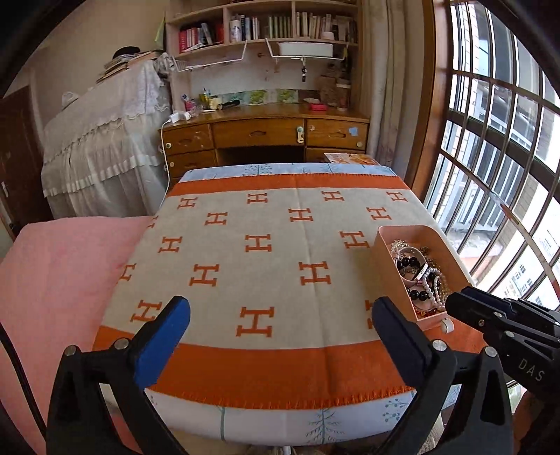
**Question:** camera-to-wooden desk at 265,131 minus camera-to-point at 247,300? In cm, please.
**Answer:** 72.4

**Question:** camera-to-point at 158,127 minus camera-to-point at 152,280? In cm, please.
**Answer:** 76.8

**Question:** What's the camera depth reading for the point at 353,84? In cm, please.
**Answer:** 105.6

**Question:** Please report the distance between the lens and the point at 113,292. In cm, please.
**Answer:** 29.4

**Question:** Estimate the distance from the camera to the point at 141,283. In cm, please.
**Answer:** 31.1

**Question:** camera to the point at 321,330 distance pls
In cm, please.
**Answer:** 25.3

